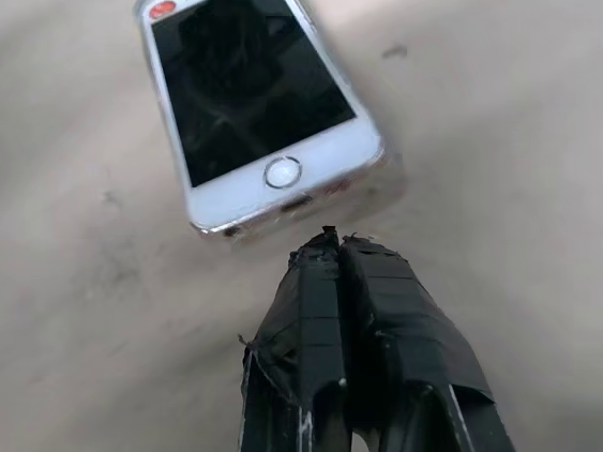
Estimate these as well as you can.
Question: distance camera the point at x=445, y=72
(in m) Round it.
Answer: About 0.13m.

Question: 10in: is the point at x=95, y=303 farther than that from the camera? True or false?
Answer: False

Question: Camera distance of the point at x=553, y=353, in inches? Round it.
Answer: It's roughly 4in from the lens.

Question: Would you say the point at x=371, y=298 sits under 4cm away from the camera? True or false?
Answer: False

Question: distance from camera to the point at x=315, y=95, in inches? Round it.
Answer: The point at x=315, y=95 sits about 5in away.

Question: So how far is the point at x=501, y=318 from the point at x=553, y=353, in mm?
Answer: Looks like 12mm.

